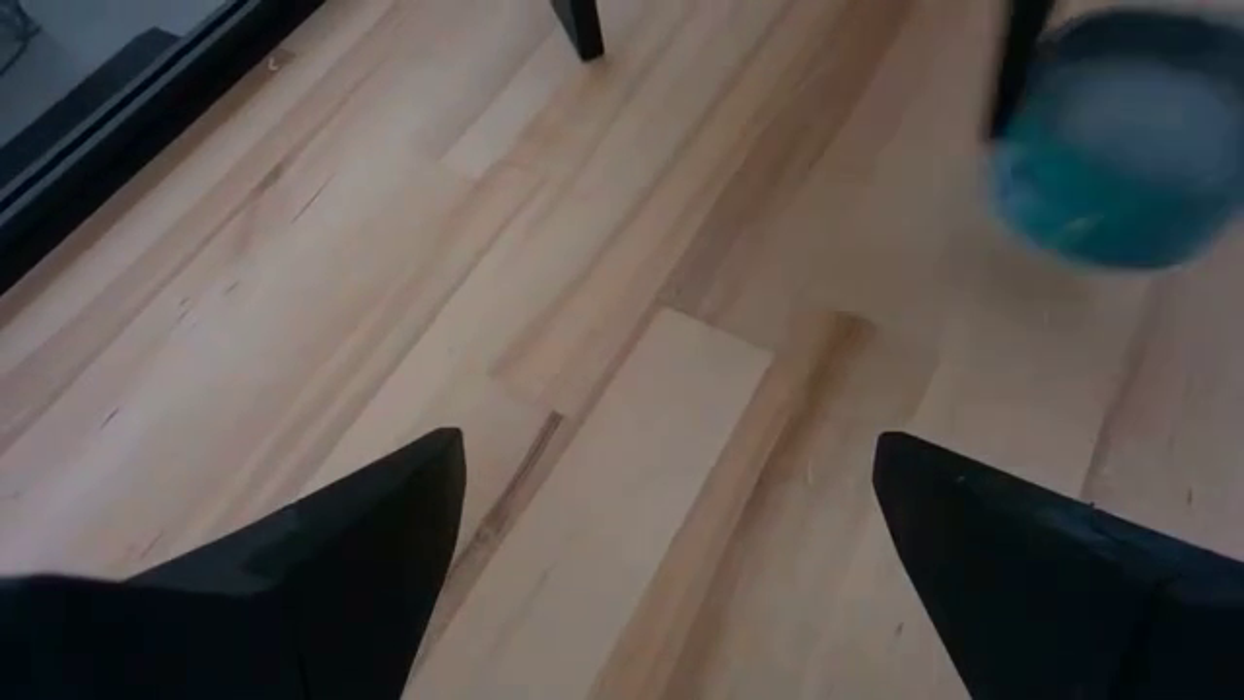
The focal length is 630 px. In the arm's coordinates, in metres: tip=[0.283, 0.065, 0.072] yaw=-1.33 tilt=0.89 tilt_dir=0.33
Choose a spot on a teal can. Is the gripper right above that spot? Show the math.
Teal can: at (1116, 162)
Where the gripper would land: (694, 568)
Gap right in the image ≈ 0.106 m
Gap up in the image ≈ 0.077 m
Image right, in the arm's axes = (cos(yaw), sin(yaw)) = (cos(-1.33), sin(-1.33)) = (0.238, -0.971)
Image up, in the arm's axes = (-sin(yaw), cos(yaw)) = (0.971, 0.238)
Move = gap right × image right + gap up × image up = 0.106 × (0.238, -0.971) + 0.077 × (0.971, 0.238) = (0.100, -0.085) m
New position = tip + move = (0.283, 0.065) + (0.100, -0.085) = (0.383, -0.020) m
Distance to move = √(0.100² + (-0.085)²) = 0.131 m
Lined up (within 0.02 m)? 0.131 ≥ 0.02, so no
